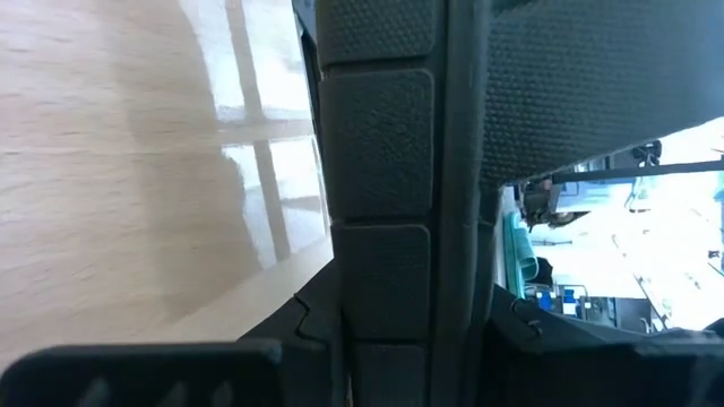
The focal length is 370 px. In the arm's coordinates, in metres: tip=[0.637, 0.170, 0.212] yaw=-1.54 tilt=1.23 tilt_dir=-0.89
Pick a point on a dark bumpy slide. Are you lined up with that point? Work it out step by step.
Dark bumpy slide: pixel (473, 92)
Going straight down, the gripper lands at: (257, 275)
Offset right in the picture ≈ -0.052 m, ignoring height (the point only appears right of the landing spot because of the viewpoint)
Offset up in the picture ≈ 0.023 m
Picture right, in the arm's axes = (cos(yaw), sin(yaw)) = (cos(-1.54), sin(-1.54)) = (0.031, -1.000)
Picture up, in the arm's axes = (-sin(yaw), cos(yaw)) = (1.000, 0.031)
Move = offset right * picture right + offset up * picture up = -0.052 * (0.031, -1.000) + 0.023 * (1.000, 0.031) = (0.021, 0.053) m
New position = tip + move = (0.637, 0.170) + (0.021, 0.053) = (0.658, 0.223) m
Length of the move = sqrt(0.021^2 + 0.053^2) = 0.057 m
Lined up (within 0.02 m)? 0.057 >= 0.02, so no
